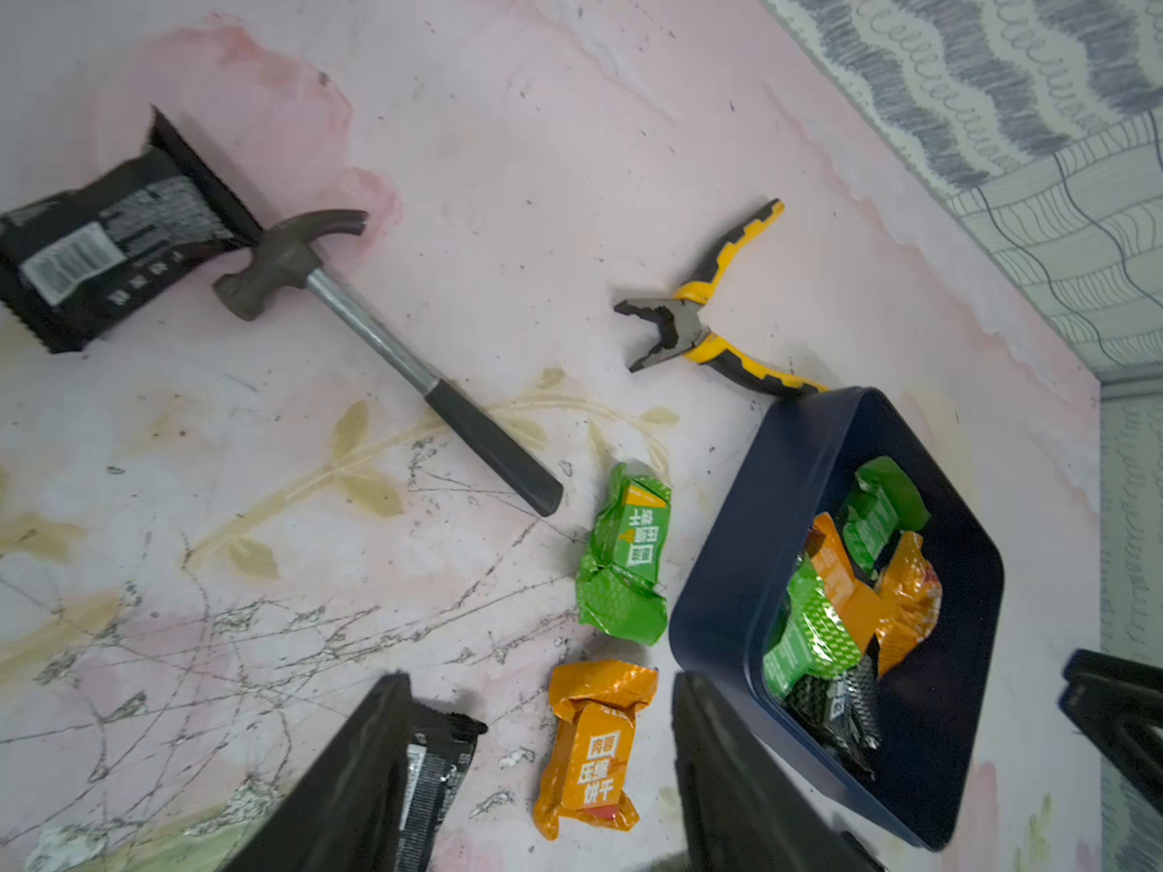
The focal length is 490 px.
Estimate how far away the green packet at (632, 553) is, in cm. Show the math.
Real size ≈ 3.9 cm
Edges: (585, 552), (660, 554)
Size in the image = √((660 − 585)² + (554 − 552)²) = 75 px
Distance = focal length × real size / size in the image = 490 × 3.9 / 75 = 25.5 cm
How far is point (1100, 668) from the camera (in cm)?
20.9
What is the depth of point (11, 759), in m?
0.155
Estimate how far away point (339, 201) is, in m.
0.221
